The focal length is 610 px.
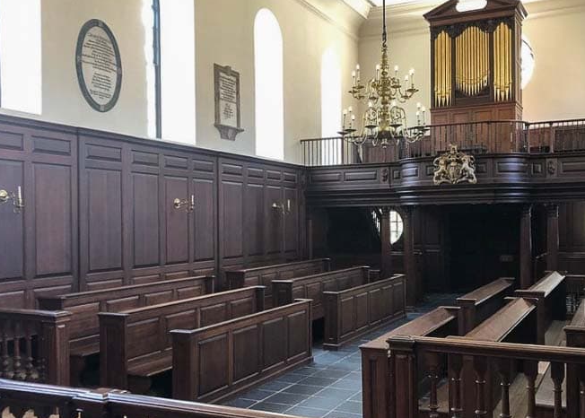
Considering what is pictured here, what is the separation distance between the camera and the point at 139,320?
6492 mm

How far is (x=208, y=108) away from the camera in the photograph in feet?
38.7

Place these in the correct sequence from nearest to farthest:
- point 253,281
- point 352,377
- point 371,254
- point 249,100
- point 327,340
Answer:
1. point 352,377
2. point 327,340
3. point 253,281
4. point 249,100
5. point 371,254

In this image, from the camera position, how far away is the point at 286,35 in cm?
1452

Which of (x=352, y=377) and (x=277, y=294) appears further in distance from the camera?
(x=277, y=294)

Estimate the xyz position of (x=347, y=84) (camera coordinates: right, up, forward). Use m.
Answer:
(1.61, 3.61, 17.66)

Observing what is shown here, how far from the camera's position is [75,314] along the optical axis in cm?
696

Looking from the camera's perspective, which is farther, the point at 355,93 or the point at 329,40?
the point at 329,40

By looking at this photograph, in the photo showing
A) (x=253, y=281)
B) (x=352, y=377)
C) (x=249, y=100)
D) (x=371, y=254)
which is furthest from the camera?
(x=371, y=254)

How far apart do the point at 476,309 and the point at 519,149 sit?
760 cm

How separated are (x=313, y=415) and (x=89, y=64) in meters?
6.30

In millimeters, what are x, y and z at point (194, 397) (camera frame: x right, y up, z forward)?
(-956, -1843, 5904)

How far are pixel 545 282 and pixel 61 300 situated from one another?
6.76 metres

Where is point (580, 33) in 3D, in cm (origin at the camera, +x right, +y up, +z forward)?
(747, 456, 1550)

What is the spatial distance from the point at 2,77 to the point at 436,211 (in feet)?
34.7

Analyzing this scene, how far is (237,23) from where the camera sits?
12745mm

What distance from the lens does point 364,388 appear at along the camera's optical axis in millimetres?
4923

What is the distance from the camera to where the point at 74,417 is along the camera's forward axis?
3.17 m

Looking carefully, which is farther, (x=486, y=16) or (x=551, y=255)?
(x=486, y=16)

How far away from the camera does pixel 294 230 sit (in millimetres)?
14195

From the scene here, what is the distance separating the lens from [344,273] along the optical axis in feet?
38.3

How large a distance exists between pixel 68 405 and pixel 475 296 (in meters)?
5.27

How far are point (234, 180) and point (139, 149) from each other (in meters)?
2.66
